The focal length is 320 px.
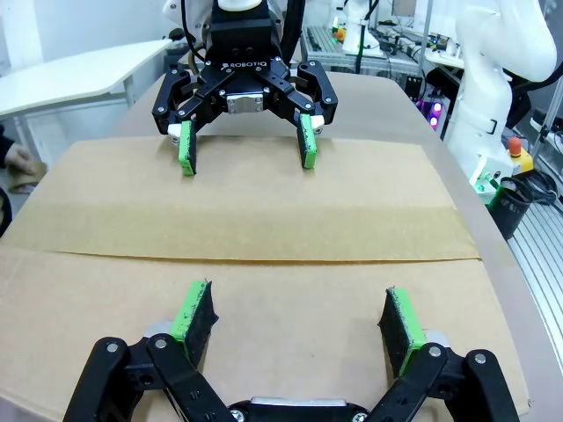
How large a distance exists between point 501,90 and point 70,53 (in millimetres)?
1995

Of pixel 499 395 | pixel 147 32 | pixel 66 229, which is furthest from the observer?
pixel 147 32

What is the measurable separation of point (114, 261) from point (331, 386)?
0.131 meters

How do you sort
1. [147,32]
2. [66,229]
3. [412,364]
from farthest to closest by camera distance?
[147,32], [66,229], [412,364]

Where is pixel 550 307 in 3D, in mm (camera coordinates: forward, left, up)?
(399, -470, -160)

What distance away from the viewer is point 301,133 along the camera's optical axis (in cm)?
23.5

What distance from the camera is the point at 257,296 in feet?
0.522

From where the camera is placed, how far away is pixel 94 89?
70.7 centimetres

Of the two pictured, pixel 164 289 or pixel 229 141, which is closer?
pixel 164 289

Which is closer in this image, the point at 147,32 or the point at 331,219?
the point at 331,219

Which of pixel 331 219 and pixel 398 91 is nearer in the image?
pixel 331 219

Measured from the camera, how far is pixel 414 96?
63.04 inches

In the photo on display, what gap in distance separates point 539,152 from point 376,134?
64.4 cm

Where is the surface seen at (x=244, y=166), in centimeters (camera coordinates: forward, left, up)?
(24.1, 2.9, 3.8)

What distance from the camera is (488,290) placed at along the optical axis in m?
0.150

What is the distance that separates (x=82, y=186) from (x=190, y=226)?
104 millimetres

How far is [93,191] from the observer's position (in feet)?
0.687

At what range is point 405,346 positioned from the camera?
0.104m

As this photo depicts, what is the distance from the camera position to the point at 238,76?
25.2cm

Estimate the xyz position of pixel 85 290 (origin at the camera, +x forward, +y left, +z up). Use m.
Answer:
(0.147, 0.106, -0.040)

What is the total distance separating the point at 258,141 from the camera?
26.9 centimetres

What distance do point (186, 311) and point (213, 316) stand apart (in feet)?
0.101

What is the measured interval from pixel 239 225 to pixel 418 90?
171.6cm
